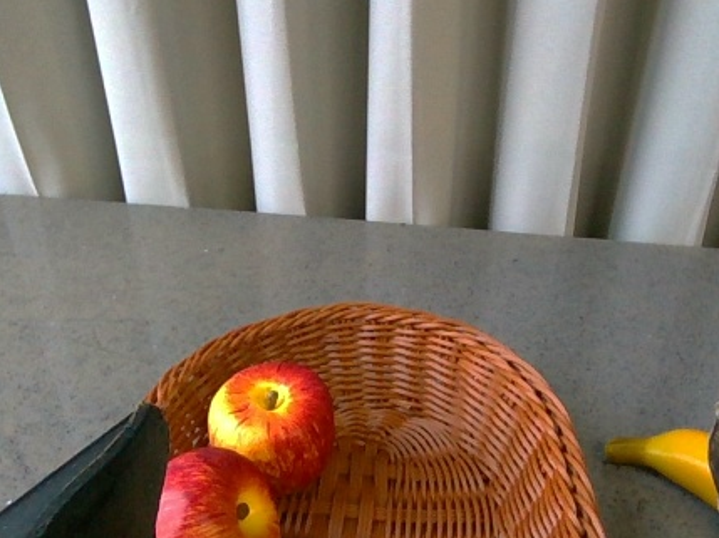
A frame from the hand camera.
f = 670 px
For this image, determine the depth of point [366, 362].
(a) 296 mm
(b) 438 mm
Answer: b
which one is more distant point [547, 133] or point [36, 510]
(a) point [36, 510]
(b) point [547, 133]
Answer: b
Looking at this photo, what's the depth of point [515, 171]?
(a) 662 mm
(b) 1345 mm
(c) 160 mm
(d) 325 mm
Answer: a
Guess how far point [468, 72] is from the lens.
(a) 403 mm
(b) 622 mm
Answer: b
